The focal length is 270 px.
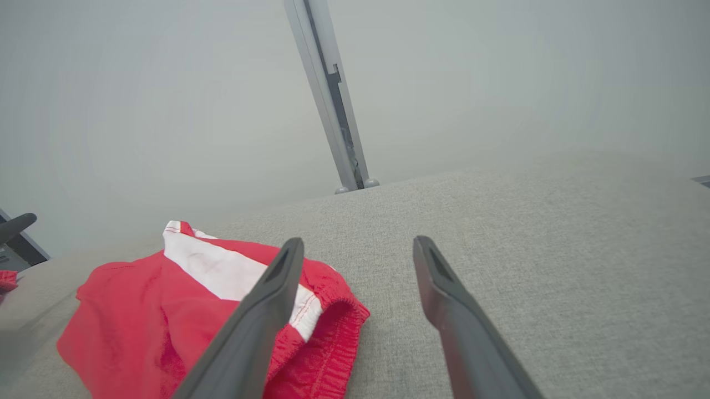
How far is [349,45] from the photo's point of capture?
52.8cm

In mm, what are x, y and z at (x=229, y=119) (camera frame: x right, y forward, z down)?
(-278, 604, -231)

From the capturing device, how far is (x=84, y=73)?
0.550 m

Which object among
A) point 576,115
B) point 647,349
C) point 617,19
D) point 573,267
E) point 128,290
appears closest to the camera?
point 647,349

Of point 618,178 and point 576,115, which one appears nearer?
point 618,178

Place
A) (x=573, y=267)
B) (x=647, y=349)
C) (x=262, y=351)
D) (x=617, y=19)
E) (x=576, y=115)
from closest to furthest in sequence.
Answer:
(x=262, y=351) < (x=647, y=349) < (x=573, y=267) < (x=617, y=19) < (x=576, y=115)

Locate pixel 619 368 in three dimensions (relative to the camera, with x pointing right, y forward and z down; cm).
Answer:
(13.3, 12.9, 7.2)

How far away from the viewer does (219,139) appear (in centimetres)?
62.8

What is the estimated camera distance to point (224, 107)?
589mm

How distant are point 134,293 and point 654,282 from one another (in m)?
0.402

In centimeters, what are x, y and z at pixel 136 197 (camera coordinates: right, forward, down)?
(-57.7, 71.4, -7.0)

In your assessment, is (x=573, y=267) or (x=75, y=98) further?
(x=75, y=98)

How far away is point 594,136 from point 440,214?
0.587 meters

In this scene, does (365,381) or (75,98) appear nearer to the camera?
(365,381)

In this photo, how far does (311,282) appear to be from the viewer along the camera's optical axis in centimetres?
16.9

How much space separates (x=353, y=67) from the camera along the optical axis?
1.805 ft

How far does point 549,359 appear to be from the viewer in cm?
14.1

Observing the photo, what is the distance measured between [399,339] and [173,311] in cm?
15.6

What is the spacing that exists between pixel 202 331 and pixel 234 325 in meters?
0.124

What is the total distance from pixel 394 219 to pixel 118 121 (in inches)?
27.58

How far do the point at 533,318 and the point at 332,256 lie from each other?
0.159 metres

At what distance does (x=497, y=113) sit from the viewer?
0.582m

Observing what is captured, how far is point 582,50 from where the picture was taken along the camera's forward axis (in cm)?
50.5
